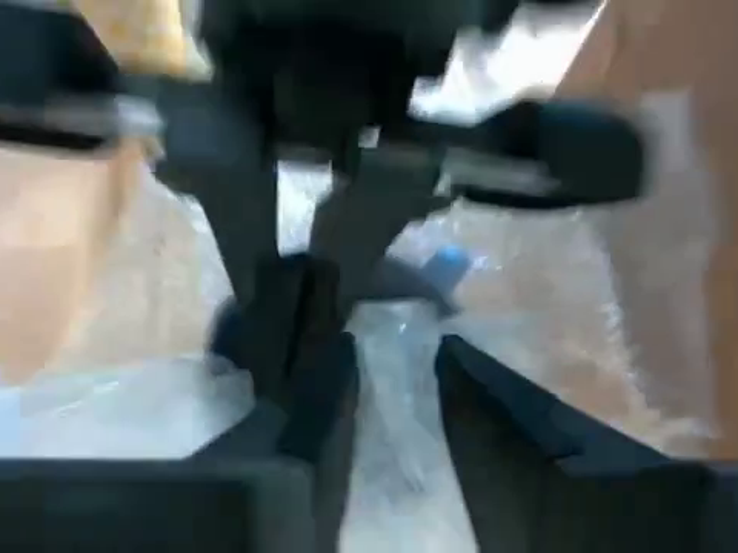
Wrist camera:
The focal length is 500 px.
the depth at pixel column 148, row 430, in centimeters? approximately 23.2 centimeters
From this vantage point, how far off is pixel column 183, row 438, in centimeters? approximately 23.2 centimeters
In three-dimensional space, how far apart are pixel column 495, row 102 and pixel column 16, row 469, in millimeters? approximately 323 millimeters
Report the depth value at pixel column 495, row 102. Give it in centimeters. approximately 31.4 centimeters
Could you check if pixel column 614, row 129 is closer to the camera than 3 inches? no
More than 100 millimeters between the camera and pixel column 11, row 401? yes
